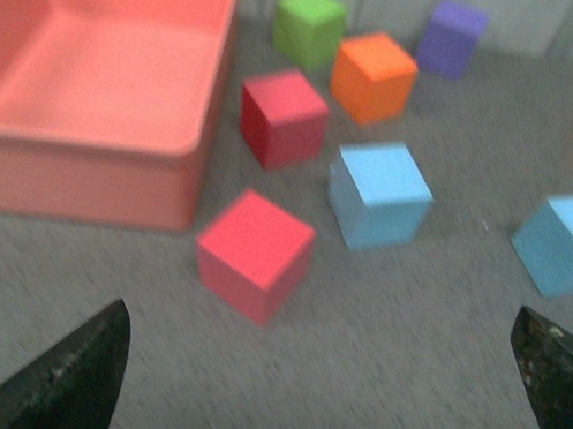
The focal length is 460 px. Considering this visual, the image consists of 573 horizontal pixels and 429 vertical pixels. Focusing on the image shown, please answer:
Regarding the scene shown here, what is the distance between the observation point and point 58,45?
524 mm

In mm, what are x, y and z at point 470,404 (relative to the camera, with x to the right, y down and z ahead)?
(130, 133, 320)

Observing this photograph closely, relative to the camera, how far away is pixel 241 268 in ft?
0.97

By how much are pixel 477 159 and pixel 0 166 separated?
0.44m

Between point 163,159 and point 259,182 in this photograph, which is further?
point 259,182

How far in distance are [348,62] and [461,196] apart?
17.5 centimetres

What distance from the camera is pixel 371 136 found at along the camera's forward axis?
1.611ft

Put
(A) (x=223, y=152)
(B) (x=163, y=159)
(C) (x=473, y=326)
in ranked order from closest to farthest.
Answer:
(B) (x=163, y=159) < (C) (x=473, y=326) < (A) (x=223, y=152)

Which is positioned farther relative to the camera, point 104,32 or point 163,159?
point 104,32

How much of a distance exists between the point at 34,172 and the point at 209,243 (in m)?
0.13

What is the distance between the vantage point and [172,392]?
0.30 meters

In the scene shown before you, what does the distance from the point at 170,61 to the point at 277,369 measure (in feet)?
1.24

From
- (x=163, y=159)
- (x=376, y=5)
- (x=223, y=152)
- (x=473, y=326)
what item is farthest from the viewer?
(x=376, y=5)

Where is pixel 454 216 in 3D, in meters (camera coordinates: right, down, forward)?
(0.157, 0.002, 0.433)

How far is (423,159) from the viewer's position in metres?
0.48

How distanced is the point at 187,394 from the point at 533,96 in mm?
541

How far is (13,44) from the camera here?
48.6 cm

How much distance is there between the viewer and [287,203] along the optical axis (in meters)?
0.42

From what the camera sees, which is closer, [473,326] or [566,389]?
[566,389]

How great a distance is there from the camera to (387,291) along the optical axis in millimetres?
371

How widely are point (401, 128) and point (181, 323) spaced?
31.9cm

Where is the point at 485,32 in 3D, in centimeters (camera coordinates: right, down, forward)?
(27.0, -24.6, 63.5)

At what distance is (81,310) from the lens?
324 millimetres
